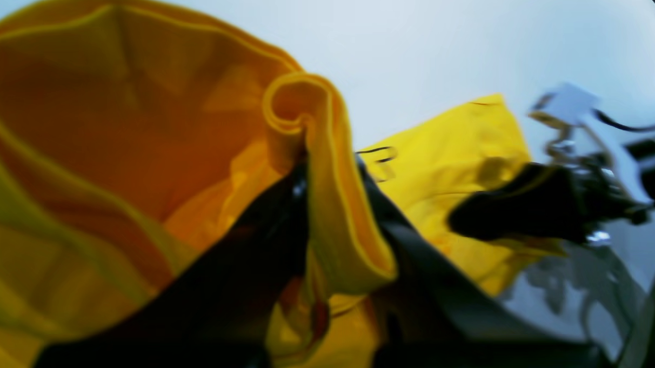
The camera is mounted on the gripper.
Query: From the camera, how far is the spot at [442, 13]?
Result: 403mm
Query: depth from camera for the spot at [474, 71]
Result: 367mm
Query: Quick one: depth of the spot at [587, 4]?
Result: 543mm
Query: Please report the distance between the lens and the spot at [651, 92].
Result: 467mm
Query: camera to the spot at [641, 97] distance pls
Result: 454mm
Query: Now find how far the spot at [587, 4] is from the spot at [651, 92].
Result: 206mm
